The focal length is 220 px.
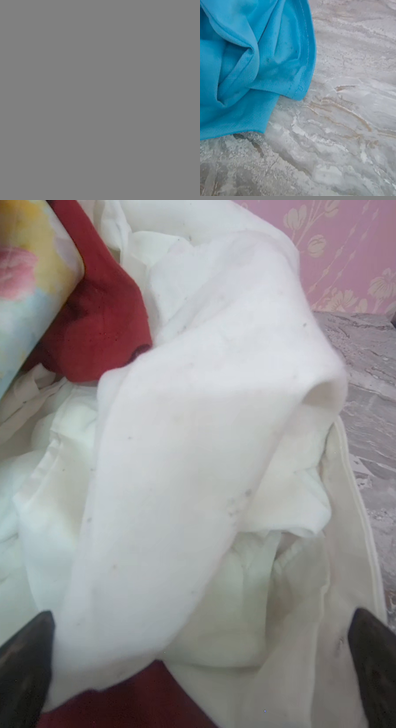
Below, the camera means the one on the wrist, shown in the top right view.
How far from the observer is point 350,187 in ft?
0.582

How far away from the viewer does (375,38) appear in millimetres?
302

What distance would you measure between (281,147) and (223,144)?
0.160 feet

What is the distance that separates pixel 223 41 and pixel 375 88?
0.167 meters

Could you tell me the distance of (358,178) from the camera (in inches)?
7.20

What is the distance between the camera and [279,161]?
178mm

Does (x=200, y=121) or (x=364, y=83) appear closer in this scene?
(x=200, y=121)

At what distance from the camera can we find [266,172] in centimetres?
17.1

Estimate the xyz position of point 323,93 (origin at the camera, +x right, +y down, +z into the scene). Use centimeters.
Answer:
(2.5, -0.5, 23.1)

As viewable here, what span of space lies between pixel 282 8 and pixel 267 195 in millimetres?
160

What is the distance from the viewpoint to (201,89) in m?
0.161

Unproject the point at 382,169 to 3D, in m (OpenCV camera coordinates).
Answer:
(0.069, 0.055, 0.192)

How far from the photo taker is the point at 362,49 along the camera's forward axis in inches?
11.22

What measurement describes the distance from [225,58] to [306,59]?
87 millimetres

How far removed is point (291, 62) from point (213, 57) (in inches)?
3.16

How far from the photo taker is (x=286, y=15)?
22.5cm

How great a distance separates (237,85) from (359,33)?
0.667ft

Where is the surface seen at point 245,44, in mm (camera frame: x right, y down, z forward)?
(-39, -37, 155)

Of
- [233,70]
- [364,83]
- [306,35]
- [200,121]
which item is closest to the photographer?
[233,70]

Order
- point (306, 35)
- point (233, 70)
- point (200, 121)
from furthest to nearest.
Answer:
1. point (306, 35)
2. point (200, 121)
3. point (233, 70)

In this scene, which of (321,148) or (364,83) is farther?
(364,83)

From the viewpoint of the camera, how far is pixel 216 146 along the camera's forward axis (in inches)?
6.89

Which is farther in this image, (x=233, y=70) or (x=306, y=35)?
(x=306, y=35)
